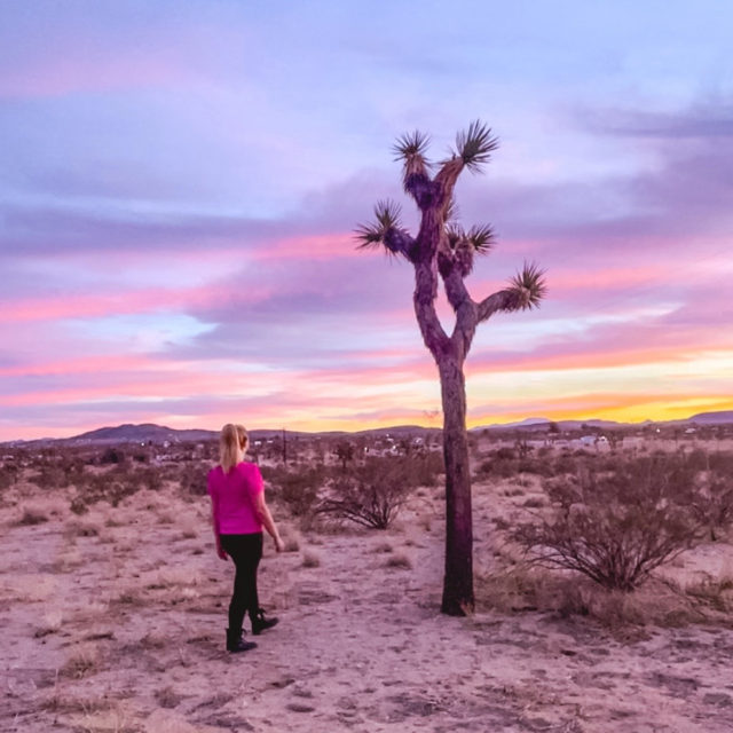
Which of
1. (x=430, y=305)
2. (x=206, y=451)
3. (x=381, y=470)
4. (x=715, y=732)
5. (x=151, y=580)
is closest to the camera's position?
(x=715, y=732)

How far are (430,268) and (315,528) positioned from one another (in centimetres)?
1012

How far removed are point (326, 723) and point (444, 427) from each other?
391cm

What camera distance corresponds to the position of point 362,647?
896cm

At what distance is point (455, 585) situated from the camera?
399 inches

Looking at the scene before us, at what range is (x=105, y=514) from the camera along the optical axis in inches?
932

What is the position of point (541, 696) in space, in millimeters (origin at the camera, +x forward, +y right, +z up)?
(7215, 1402, -2652)

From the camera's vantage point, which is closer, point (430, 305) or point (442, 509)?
point (430, 305)

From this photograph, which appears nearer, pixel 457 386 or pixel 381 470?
pixel 457 386

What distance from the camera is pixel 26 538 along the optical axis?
64.8 ft

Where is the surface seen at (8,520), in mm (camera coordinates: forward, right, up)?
(23344, -9293, -4000)

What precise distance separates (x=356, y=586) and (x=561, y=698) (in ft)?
18.4

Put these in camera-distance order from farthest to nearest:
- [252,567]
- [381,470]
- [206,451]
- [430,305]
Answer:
[206,451], [381,470], [430,305], [252,567]

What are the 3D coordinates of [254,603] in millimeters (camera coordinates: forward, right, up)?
(8844, -1098, -2326)

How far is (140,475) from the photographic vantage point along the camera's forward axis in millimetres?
36750

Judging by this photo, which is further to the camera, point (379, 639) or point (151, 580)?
point (151, 580)

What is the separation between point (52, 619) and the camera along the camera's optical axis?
10.2 m

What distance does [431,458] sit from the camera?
34.0 metres

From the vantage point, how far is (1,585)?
13.2 m

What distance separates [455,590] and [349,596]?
2.18 metres

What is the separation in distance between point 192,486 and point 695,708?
25.8 metres

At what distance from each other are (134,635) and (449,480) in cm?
379

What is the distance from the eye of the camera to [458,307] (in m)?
10.5
